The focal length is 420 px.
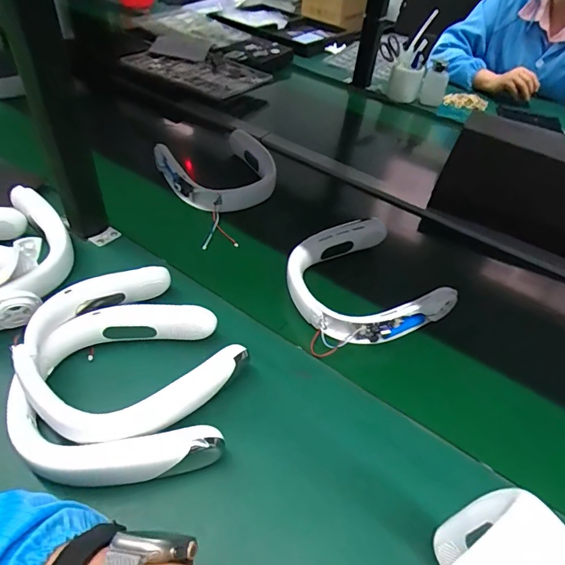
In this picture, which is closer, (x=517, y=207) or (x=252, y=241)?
(x=252, y=241)

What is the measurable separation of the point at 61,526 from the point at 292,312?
0.372 meters

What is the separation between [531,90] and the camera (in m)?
1.161

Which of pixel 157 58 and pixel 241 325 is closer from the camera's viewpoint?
pixel 241 325

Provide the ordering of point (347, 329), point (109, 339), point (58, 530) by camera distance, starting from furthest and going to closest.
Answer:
point (347, 329)
point (109, 339)
point (58, 530)

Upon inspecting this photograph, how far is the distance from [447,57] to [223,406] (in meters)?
1.280

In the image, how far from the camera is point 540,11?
1.157m

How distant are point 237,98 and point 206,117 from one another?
91 millimetres

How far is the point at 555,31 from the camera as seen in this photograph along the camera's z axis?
1.171 metres

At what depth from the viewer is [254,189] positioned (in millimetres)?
731

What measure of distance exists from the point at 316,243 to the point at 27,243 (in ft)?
1.229

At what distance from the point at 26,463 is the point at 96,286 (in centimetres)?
18.8

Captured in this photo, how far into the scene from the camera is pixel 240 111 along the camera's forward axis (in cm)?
109.5

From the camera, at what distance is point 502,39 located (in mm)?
1221

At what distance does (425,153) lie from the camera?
4.186 feet

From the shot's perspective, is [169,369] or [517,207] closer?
[169,369]

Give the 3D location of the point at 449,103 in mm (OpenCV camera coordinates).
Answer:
(461, -492, 1158)

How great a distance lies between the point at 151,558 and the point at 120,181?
0.703 m

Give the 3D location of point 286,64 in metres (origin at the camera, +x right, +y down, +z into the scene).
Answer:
(0.011, -0.655, 1.264)

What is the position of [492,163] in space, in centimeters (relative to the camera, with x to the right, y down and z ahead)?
(42.7, -24.2, 85.4)

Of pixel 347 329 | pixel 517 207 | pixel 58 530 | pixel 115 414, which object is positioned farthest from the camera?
pixel 517 207

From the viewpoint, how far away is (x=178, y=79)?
1.031 meters

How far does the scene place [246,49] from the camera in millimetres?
1225
